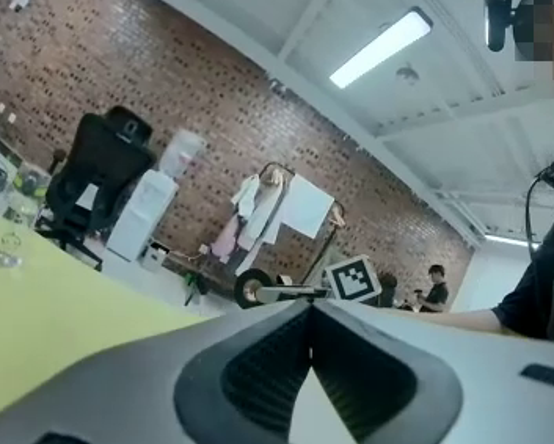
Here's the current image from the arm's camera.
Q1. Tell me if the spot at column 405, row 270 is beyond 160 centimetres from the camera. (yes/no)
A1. Yes.

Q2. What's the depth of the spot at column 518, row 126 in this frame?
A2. Around 151 centimetres.

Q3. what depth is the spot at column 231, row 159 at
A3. Approximately 260 centimetres.

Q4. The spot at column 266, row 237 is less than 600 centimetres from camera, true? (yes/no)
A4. Yes.

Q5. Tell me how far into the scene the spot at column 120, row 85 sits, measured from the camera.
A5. Close to 214 centimetres.

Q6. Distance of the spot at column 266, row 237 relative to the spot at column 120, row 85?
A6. About 233 centimetres apart.

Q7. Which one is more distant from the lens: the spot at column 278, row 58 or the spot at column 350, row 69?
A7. It's the spot at column 278, row 58.

